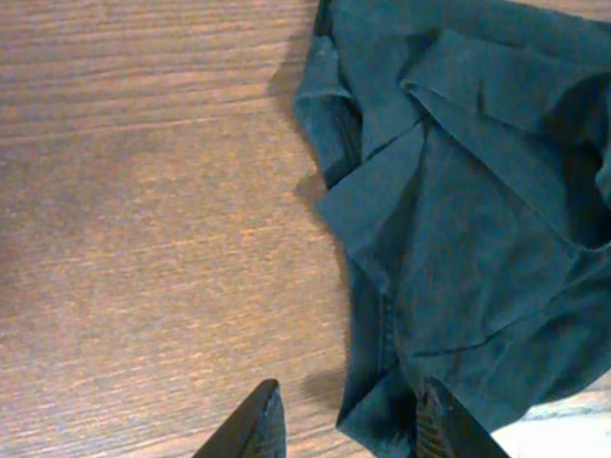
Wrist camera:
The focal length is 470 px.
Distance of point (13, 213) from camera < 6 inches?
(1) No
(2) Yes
(1) No
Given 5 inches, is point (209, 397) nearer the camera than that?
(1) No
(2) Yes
(1) No
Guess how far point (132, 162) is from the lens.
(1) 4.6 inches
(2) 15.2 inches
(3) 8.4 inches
(3) 8.4 inches
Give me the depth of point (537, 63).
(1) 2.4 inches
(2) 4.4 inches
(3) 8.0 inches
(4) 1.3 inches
(3) 8.0 inches
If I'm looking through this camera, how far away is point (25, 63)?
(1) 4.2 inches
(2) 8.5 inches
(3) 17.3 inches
(2) 8.5 inches
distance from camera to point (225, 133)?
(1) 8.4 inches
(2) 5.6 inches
(1) 8.4 inches
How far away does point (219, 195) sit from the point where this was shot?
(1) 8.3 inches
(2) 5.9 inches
(1) 8.3 inches
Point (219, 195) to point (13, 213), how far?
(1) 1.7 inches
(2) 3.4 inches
(2) 3.4 inches
